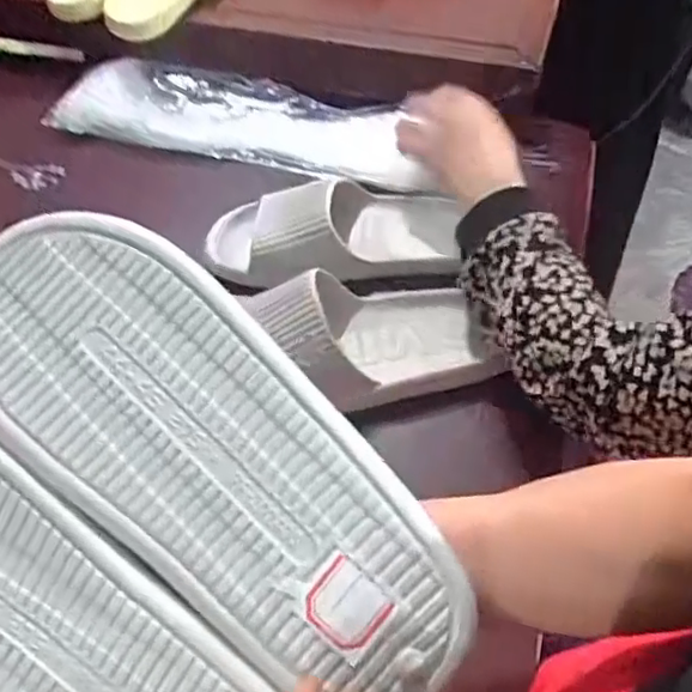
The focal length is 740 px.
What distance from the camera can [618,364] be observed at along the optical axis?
19.41 inches

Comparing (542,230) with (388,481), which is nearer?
(388,481)

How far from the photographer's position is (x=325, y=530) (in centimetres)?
30.7

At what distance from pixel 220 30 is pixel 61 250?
0.628 meters

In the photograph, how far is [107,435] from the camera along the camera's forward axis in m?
0.327

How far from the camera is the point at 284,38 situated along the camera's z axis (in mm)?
859

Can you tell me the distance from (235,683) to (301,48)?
2.454ft

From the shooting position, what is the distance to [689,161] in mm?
1842

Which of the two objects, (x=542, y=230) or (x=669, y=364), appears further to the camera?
(x=542, y=230)

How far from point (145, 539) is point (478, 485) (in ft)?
1.119

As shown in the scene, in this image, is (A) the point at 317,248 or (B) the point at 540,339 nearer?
(B) the point at 540,339

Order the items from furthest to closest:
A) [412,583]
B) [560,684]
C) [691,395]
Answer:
[691,395]
[560,684]
[412,583]

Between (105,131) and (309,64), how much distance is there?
0.255 metres

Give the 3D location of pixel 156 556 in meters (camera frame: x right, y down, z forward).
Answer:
(-0.081, 0.090, 0.317)

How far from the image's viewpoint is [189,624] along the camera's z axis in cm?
31.0

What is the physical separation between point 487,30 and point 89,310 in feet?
3.678

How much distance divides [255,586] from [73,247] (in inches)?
7.01

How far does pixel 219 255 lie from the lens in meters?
0.710

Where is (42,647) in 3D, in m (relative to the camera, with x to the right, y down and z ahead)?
(-0.132, 0.131, 0.321)

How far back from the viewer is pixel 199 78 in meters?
0.867

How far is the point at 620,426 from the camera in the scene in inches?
19.47

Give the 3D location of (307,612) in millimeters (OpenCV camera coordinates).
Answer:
(-16, 108, 301)

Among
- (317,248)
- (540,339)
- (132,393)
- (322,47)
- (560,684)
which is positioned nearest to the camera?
(132,393)
